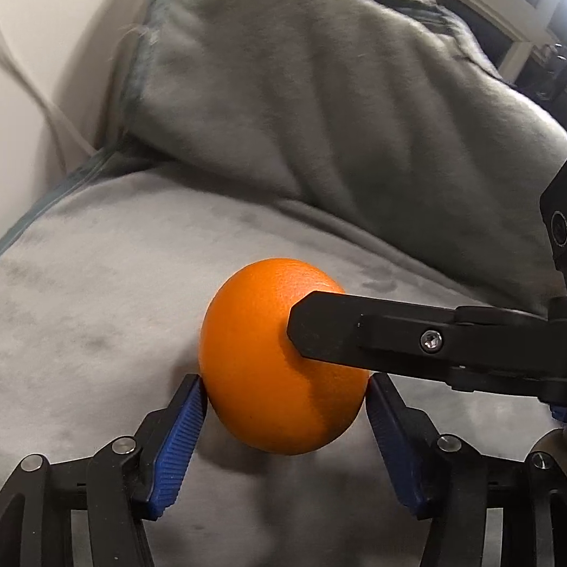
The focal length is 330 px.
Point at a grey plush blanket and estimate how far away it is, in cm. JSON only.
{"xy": [334, 134], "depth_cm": 23.3}
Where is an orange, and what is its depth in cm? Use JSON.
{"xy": [279, 401], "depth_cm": 9.6}
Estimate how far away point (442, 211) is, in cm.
25.8
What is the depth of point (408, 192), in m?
0.255
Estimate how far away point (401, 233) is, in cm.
29.0
